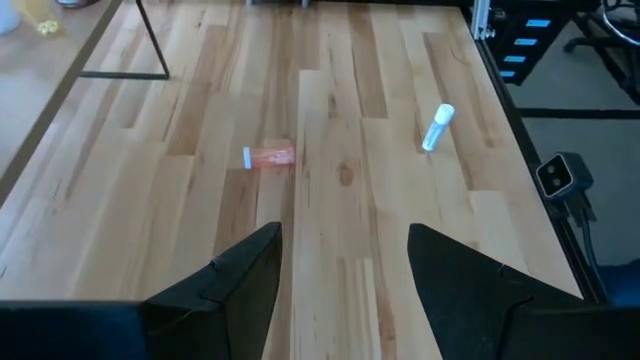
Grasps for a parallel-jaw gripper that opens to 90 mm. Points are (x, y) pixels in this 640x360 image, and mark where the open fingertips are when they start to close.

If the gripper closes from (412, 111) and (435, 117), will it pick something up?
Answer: No

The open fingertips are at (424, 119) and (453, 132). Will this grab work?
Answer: Yes

